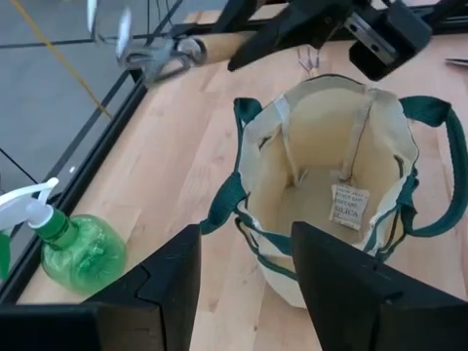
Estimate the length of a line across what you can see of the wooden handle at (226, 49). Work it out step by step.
Physical size ≈ 1.5 cm
Opposite edges: (224, 33), (228, 59)
Apparent size = √((228 - 224)² + (59 - 33)²) = 26 px
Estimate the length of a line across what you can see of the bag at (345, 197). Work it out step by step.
Physical size ≈ 16.9 cm
Opposite edges: (233, 171), (455, 223)
Apparent size = √((455 - 233)² + (223 - 171)²) = 228 px
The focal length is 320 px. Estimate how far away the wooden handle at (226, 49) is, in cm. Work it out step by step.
Depth = focal length · physical size / apparent size = 320 · 1.5 / 26 = 18.5 cm
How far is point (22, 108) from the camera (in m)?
2.445
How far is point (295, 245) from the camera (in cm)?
10.1
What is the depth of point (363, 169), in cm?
36.5
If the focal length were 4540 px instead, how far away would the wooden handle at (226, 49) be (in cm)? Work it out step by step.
Depth = focal length · physical size / apparent size = 4540 · 1.5 / 26 = 261.9 cm
